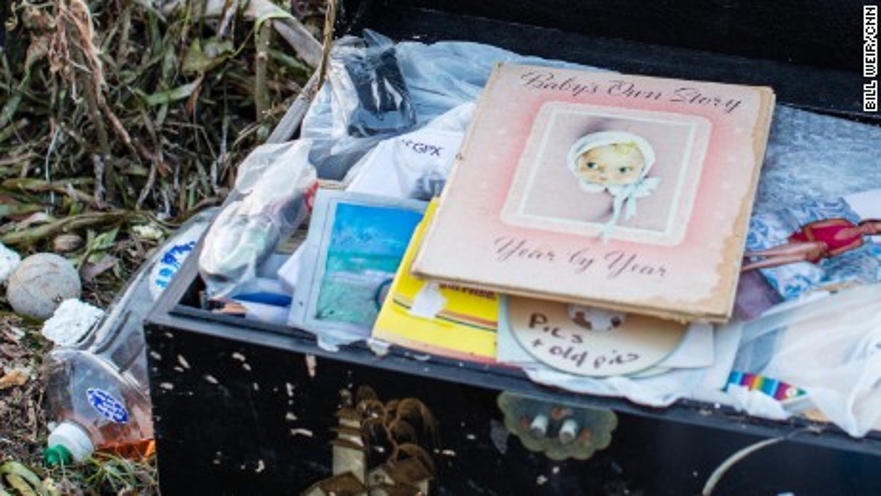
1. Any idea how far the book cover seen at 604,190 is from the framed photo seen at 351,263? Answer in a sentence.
My estimate is 0.6 ft.
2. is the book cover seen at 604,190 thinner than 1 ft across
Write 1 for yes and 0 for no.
1
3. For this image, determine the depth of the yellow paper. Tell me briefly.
4.5 ft from the camera.
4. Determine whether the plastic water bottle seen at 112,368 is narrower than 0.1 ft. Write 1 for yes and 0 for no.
0
